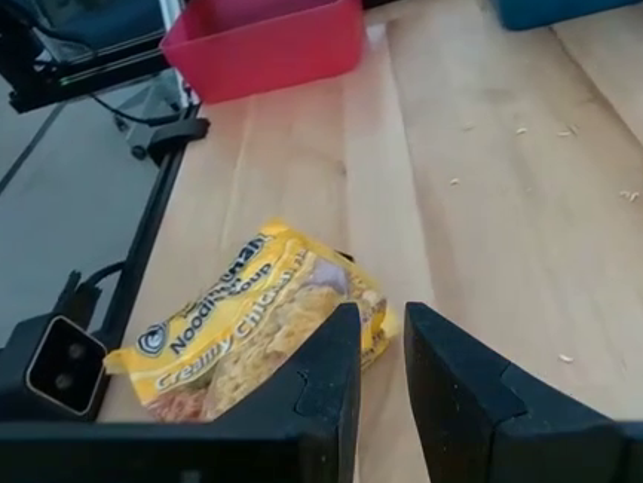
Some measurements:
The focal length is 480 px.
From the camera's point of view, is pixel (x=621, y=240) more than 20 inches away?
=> no
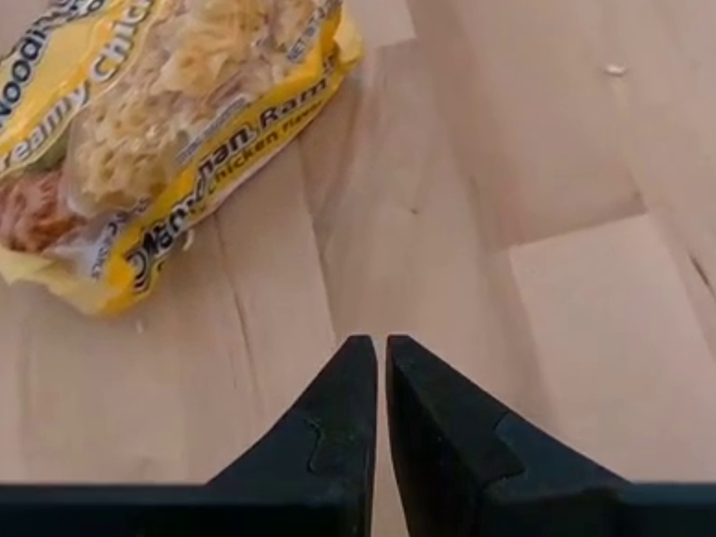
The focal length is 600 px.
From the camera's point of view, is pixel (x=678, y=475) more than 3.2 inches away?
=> yes
